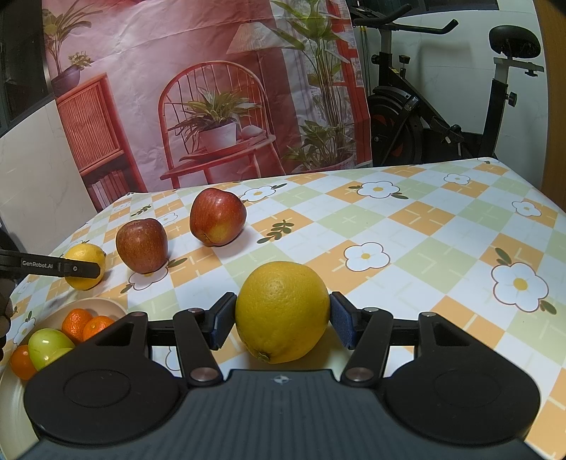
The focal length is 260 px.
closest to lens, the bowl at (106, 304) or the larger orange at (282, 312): The larger orange.
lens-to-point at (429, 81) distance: 107 centimeters.
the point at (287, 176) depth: 45 centimeters.
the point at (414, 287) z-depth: 18 centimeters.
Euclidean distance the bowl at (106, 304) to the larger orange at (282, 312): 18 centimeters.
